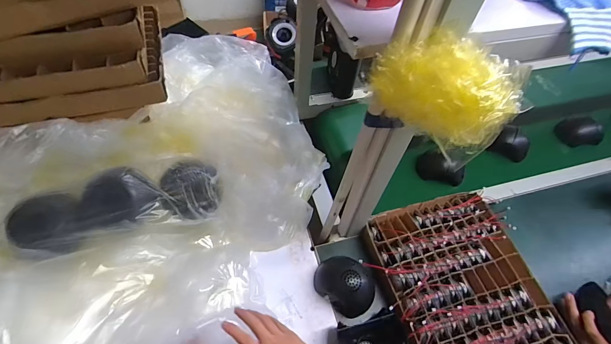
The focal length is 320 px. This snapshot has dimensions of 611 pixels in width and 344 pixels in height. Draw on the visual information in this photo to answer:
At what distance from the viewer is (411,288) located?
2.202 feet

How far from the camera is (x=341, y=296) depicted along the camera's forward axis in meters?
0.656

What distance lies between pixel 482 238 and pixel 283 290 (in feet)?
1.558

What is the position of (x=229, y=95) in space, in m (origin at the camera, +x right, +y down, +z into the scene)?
(-0.201, -0.201, 0.841)

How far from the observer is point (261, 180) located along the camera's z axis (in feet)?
2.298

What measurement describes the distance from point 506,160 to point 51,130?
3.626ft

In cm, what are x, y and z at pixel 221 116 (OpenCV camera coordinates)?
(-19.7, -13.0, 74.8)

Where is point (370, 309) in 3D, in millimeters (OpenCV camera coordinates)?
(141, 296, 686)

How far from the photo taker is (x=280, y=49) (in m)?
1.029

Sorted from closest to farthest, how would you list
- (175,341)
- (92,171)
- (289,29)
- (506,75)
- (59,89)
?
(506,75) < (175,341) < (59,89) < (92,171) < (289,29)

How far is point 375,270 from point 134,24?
2.227 feet

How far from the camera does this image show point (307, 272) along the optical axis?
710mm

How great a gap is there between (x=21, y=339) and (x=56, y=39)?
48.4 centimetres

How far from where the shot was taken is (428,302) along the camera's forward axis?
655mm

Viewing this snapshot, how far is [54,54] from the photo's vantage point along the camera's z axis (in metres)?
0.549

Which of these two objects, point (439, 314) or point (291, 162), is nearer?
point (439, 314)

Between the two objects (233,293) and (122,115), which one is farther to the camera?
(122,115)

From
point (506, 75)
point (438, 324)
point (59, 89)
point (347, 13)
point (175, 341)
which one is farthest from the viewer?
point (438, 324)

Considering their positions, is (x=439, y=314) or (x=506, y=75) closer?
(x=506, y=75)

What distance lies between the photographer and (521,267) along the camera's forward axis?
705mm

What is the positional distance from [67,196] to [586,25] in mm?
878

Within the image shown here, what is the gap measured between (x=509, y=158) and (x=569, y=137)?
0.261 metres

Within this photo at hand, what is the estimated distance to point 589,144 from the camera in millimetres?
1009
